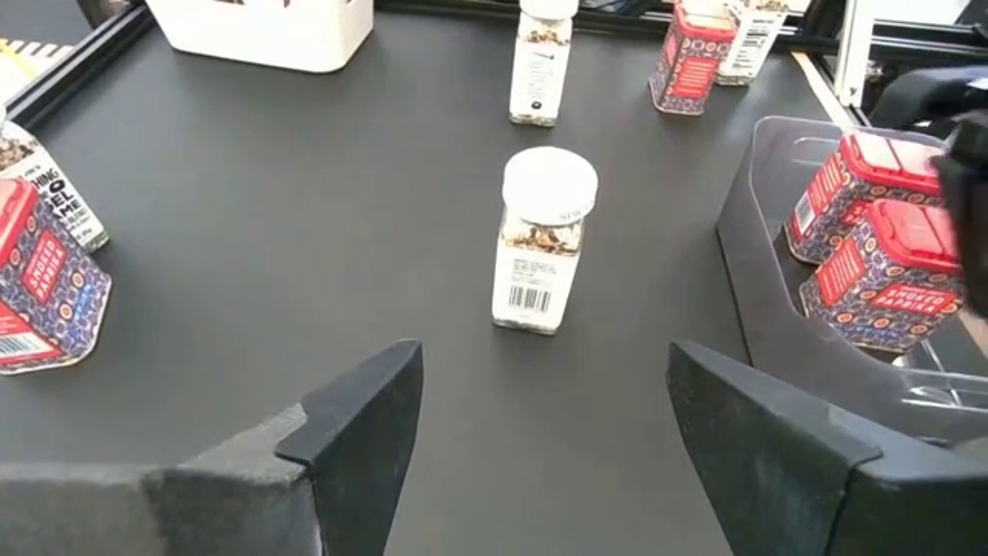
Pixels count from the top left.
Would you need to subtract from the red lid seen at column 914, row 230's x-coordinate to reach the centre's x?
yes
If the robot was trying to centre the red lid, did its aim overshoot to the left?
yes
If the pink-lidded paprika tin seen at column 883, row 291 were knocked straight sideways toward the farther of the photo's left and right edges, which edge would it head for, left or right?
left
